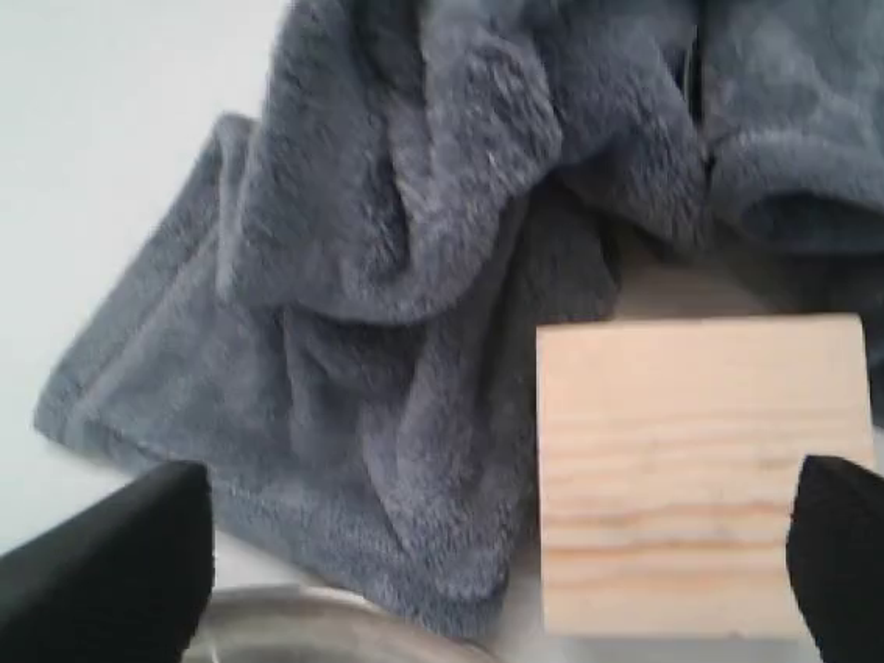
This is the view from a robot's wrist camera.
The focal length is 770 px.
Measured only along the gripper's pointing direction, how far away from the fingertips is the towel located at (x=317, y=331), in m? 0.139 m.
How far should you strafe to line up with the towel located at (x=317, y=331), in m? Left: 0.061 m.
